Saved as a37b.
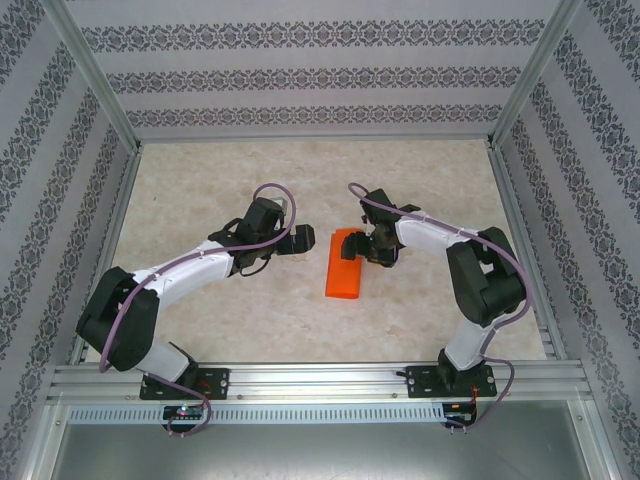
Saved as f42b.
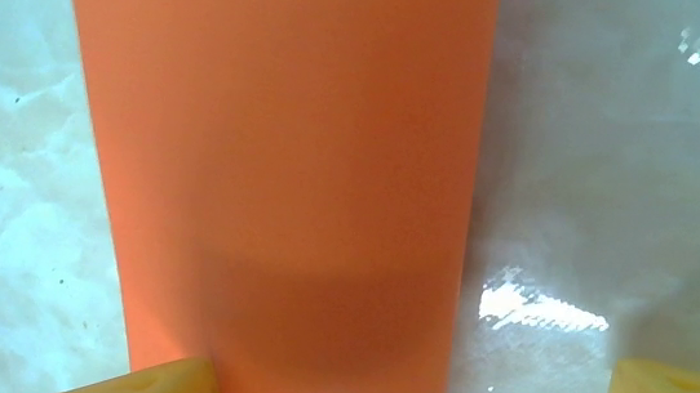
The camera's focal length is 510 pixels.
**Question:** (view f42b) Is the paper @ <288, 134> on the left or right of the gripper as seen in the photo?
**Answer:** left

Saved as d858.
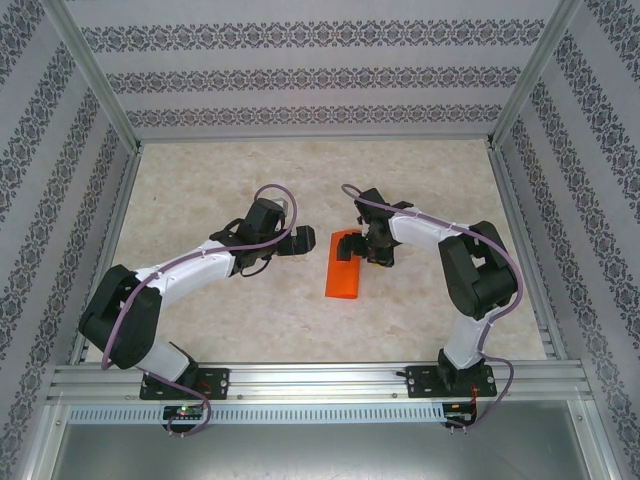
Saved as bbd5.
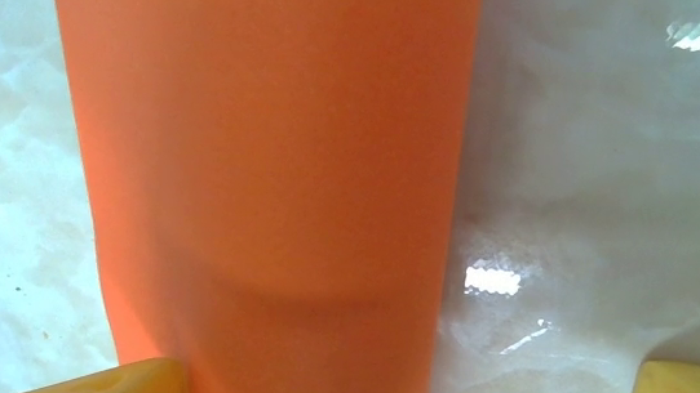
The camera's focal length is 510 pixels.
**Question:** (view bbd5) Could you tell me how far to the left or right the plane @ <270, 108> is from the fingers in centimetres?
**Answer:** left 2.0 centimetres

